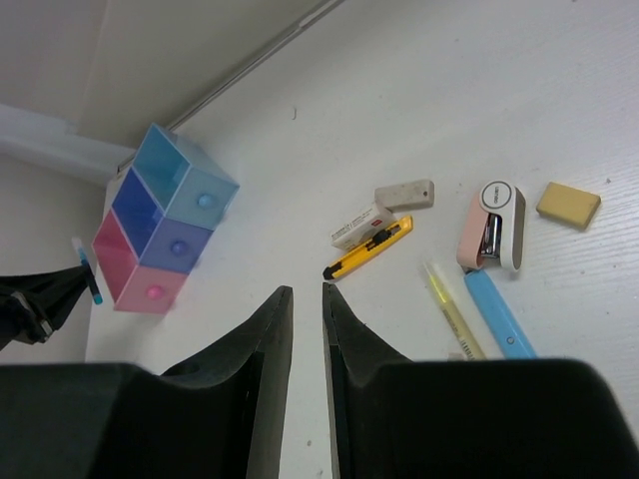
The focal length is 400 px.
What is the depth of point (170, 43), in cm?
58.6
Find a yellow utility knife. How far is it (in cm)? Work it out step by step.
Position in the image: (400, 229)
Opposite edges: (325, 279), (411, 220)
Size in the image = sqrt((411 - 325)**2 + (279 - 220)**2) = 104 px
Real size ~ 10.0 cm
Depth = focal length * real size / size in the image = 400 * 10.0 / 104 = 38.5 cm
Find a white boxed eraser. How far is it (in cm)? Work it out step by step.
Position in the image: (373, 219)
Opposite edges: (333, 246), (388, 209)
Size in the image = sqrt((388 - 333)**2 + (246 - 209)**2) = 66 px
Real size ~ 6.0 cm
Depth = focal length * real size / size in the image = 400 * 6.0 / 66 = 36.4 cm
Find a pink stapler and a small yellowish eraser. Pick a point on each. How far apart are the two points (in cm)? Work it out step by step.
Pink stapler: at (493, 230), depth ~ 28.3 cm
Small yellowish eraser: at (569, 205), depth ~ 26.3 cm
Difference across the image ~ 4.6 cm
Depth difference = 28.3 - 26.3 = 2.0 cm
Total distance = sqrt(difference across the image**2 + depth difference**2) = sqrt(4.6**2 + 2.0**2) = 5.0 cm
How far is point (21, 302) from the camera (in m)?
0.438
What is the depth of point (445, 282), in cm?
31.8
